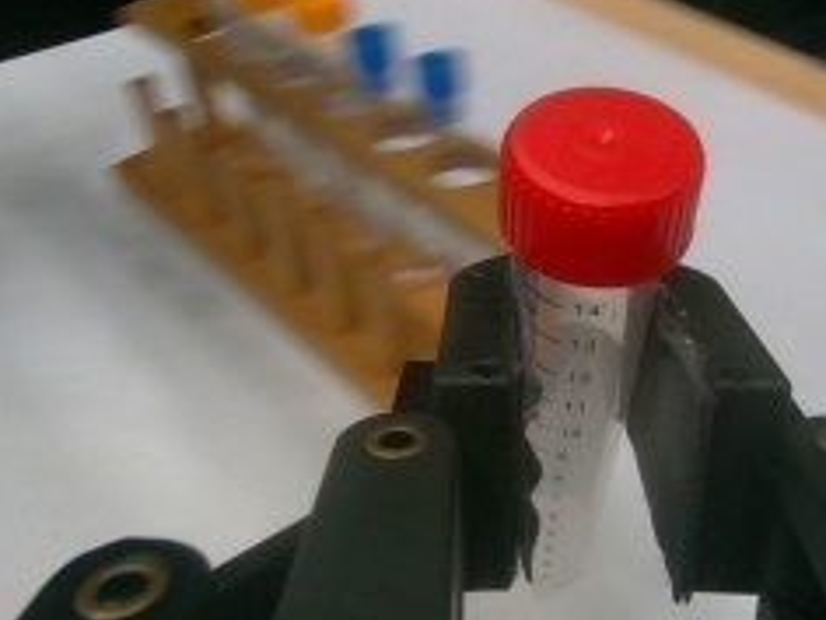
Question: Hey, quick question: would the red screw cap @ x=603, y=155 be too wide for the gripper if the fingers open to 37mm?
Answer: No

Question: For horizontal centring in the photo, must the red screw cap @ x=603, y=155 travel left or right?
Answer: Left

